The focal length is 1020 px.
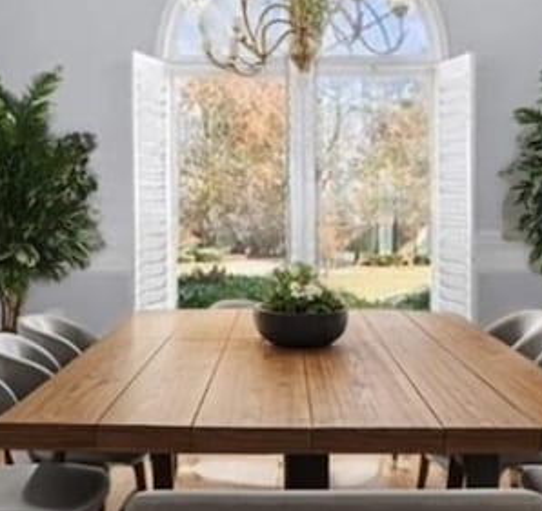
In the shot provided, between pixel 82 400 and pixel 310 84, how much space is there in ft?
14.3

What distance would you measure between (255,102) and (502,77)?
1.53m

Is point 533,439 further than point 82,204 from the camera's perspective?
No

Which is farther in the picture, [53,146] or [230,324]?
[53,146]

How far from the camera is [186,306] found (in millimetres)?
6543

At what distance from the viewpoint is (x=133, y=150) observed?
589 cm

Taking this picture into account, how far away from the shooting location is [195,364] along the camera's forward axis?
116 inches

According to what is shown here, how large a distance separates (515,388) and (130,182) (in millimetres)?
4029

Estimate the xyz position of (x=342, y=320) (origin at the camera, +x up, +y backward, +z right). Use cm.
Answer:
(-20, -330, 22)

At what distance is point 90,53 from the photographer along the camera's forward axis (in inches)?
247

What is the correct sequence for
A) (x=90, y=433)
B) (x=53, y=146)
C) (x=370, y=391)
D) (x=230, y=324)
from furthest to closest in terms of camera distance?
(x=53, y=146) > (x=230, y=324) > (x=370, y=391) > (x=90, y=433)

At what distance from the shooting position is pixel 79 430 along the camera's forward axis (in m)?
2.12

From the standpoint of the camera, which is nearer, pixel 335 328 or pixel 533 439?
pixel 533 439

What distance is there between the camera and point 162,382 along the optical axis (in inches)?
104

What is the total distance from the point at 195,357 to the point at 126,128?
3.48 meters

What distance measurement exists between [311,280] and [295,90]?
330 centimetres

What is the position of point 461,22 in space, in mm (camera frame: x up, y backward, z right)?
(1448, -6414, 1174)

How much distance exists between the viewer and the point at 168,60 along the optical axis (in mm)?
6392

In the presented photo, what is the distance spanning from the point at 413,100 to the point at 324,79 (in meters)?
0.58

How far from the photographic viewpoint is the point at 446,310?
6398 mm

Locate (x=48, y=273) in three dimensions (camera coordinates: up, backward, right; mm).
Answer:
(-105, -5658, -1249)

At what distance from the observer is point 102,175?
248 inches

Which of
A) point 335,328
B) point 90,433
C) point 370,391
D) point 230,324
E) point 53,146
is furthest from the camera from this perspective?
point 53,146
